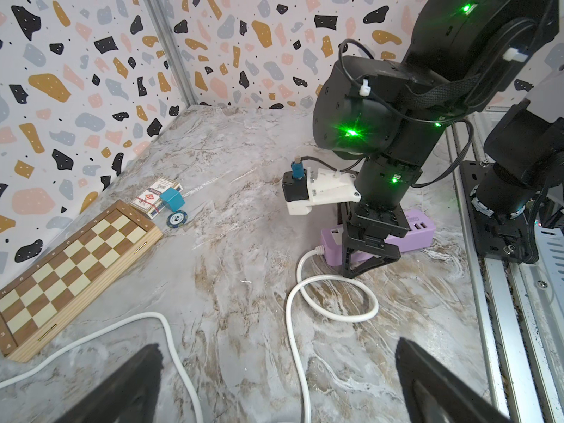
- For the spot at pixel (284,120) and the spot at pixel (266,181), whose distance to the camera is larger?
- the spot at pixel (284,120)
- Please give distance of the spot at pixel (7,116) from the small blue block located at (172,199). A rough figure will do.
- 28 cm
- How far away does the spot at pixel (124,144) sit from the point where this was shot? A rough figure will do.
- 59 cm
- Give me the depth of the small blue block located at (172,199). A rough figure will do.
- 46 cm
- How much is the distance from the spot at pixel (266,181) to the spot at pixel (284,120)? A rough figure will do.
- 23 cm
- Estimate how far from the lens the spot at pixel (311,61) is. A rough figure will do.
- 63 cm
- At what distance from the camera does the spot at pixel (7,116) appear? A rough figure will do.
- 39 cm
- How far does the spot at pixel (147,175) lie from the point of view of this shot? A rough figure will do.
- 55 cm
